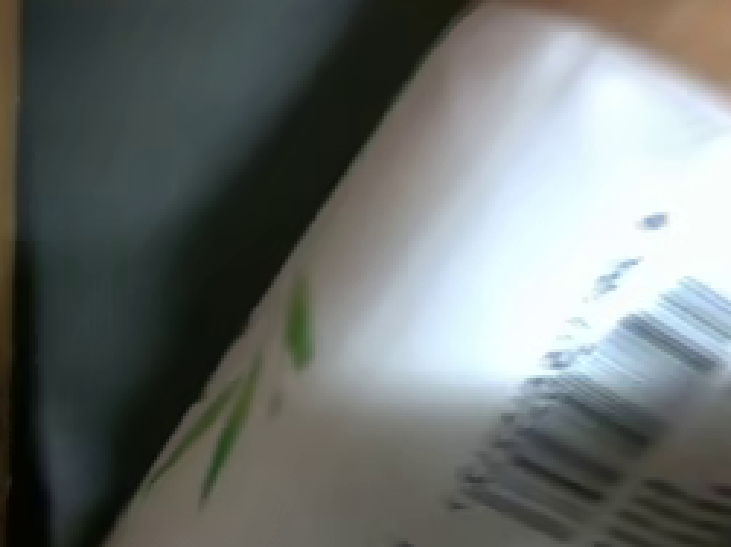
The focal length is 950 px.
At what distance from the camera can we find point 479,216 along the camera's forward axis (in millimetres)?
84

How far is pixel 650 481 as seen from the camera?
86mm

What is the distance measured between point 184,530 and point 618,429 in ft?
0.140

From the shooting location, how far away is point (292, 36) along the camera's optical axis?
0.117 metres

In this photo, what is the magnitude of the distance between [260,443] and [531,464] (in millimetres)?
25

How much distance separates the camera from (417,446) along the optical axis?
8.5 cm

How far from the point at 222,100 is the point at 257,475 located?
50 millimetres

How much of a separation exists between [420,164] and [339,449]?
0.090 feet

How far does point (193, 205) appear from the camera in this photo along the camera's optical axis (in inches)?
4.75

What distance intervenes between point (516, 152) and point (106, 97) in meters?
0.057

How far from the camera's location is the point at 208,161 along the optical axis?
120 mm

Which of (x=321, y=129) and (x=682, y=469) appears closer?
(x=682, y=469)

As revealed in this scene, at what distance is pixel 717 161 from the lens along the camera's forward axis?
0.263ft

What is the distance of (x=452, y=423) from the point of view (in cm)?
8.4

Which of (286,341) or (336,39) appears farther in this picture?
(336,39)

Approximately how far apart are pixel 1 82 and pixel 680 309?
0.075 metres

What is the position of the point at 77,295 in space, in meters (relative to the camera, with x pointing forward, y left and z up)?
(0.122, 0.038, -0.003)

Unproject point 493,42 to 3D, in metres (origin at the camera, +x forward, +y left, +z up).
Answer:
(0.088, -0.012, 0.022)

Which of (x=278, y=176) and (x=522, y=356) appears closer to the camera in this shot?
(x=522, y=356)

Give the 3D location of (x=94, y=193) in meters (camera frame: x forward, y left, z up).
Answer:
(0.119, 0.035, 0.010)

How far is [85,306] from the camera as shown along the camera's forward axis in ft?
0.400
